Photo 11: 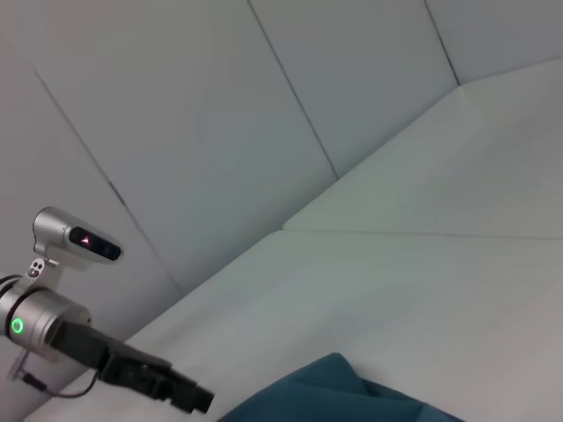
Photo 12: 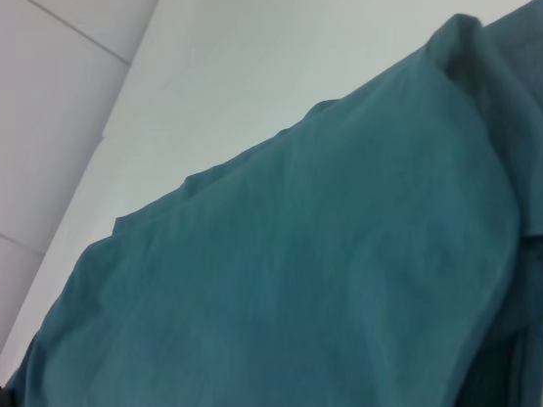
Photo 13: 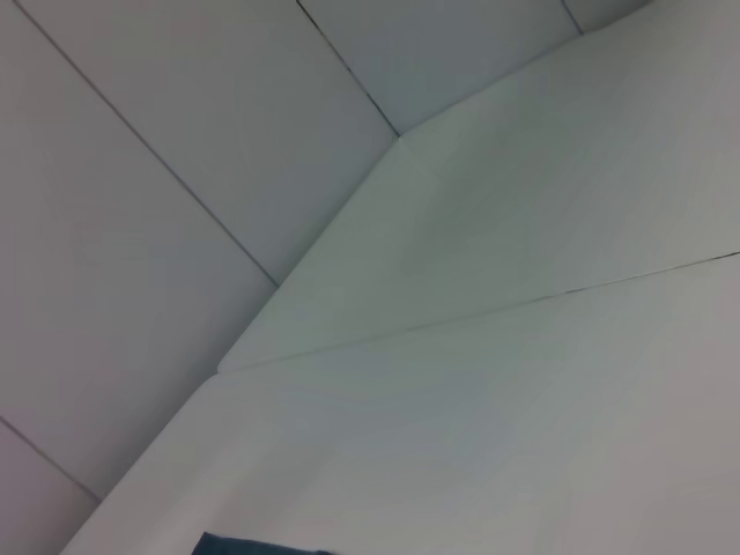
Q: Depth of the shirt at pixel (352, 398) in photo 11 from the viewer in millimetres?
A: 437 mm
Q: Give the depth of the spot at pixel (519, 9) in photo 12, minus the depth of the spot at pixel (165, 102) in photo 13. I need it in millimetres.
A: -748 mm
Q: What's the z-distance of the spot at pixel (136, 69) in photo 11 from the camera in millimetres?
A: 896 mm
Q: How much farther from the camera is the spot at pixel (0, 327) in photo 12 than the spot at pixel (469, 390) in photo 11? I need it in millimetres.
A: 524 mm
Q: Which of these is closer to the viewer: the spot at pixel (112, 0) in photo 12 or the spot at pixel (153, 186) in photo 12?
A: the spot at pixel (153, 186) in photo 12
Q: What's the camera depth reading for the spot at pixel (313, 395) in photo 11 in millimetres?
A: 458 mm
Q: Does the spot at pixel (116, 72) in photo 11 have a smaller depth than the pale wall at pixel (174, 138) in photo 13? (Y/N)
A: Y
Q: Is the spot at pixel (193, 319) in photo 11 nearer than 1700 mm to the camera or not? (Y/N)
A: Y
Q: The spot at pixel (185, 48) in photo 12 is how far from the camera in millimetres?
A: 852 mm
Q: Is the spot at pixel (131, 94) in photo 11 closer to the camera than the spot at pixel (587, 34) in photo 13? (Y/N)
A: Y
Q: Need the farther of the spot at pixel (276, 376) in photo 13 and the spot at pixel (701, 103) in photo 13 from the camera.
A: the spot at pixel (276, 376) in photo 13
